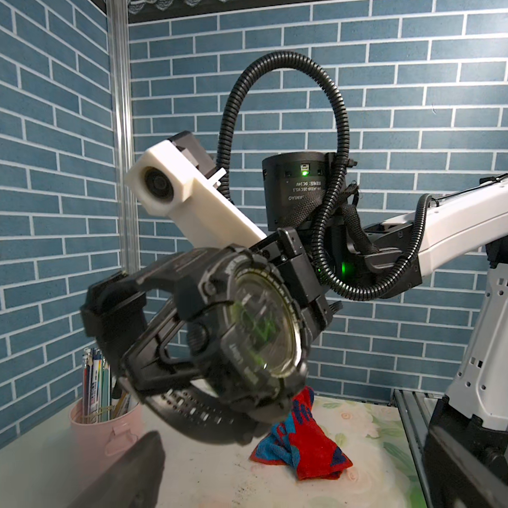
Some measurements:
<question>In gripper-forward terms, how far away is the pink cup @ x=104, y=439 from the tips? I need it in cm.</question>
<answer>Still 18.7 cm.</answer>
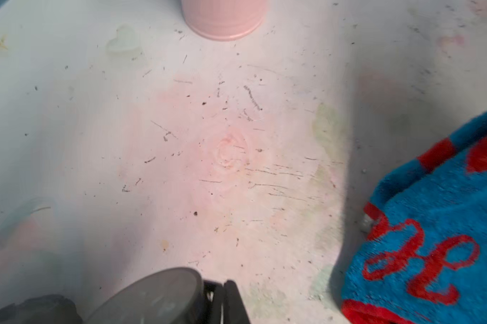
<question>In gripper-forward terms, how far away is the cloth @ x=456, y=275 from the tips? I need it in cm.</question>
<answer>Still 4.4 cm.</answer>
